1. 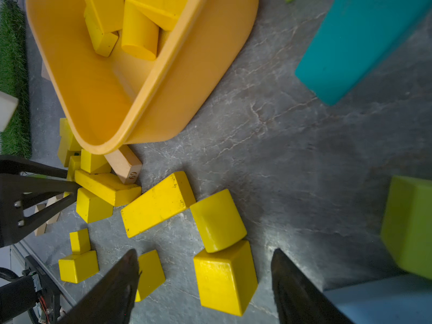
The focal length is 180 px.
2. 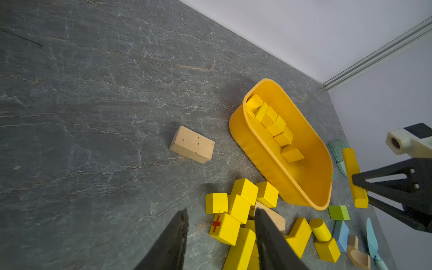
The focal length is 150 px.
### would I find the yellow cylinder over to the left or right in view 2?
right

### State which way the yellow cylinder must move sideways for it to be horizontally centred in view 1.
right

